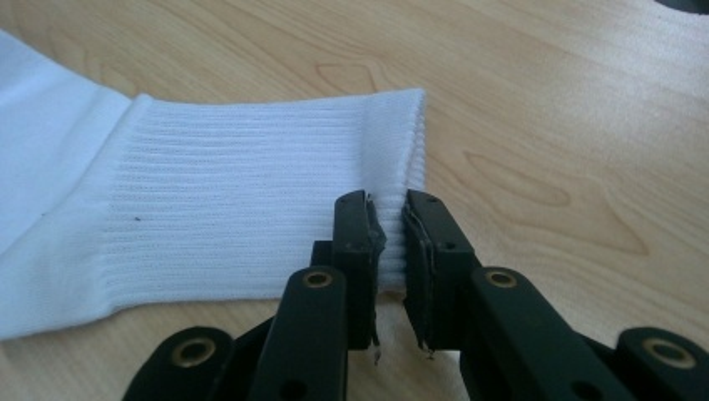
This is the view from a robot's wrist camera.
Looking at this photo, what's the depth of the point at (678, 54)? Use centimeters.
13.9 centimeters
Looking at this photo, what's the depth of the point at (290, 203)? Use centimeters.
10.1 centimeters
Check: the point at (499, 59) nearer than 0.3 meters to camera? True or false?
true
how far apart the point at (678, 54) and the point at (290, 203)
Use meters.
0.158 meters
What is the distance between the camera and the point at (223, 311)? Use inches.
3.6 inches
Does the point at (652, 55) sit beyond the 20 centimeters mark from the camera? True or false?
false
